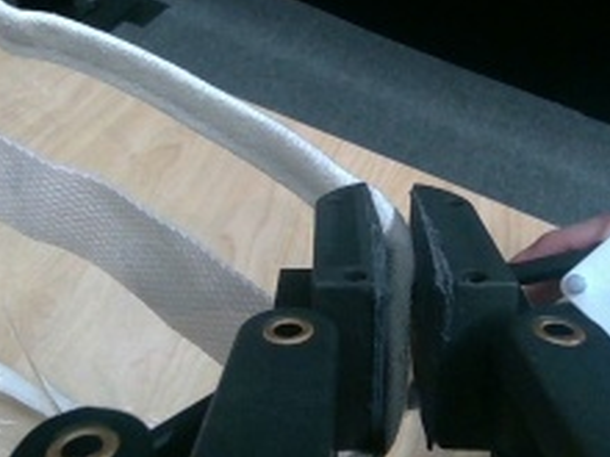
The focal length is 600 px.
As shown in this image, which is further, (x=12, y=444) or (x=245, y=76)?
(x=245, y=76)

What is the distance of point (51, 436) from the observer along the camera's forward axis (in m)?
0.059

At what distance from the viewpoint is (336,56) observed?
1344 millimetres

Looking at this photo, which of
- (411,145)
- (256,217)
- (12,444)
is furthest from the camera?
(411,145)

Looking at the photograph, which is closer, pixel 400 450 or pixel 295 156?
pixel 295 156

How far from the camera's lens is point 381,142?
119.5 cm

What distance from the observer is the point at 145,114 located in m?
0.389

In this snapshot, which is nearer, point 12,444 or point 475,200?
point 12,444

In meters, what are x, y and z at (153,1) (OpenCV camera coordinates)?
(-0.346, -0.524, 1.389)

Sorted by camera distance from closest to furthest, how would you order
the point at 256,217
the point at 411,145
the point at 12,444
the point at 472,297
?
the point at 472,297 < the point at 12,444 < the point at 256,217 < the point at 411,145

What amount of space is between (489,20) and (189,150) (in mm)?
976

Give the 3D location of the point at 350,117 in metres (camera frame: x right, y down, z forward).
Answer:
(0.095, -0.228, 1.229)

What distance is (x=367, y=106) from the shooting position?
1.253 metres

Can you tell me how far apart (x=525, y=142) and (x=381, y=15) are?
0.407 meters

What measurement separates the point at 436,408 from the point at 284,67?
1274 mm

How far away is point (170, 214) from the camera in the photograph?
0.343 metres

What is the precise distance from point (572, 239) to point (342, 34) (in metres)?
1.224

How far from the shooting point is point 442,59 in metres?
1.310

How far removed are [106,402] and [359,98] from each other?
3.521 feet

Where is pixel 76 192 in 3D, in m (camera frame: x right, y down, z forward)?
(-0.061, -0.010, 0.163)

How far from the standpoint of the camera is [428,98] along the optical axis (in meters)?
1.289

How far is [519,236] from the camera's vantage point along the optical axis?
36.3cm

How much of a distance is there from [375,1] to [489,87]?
12.63 inches
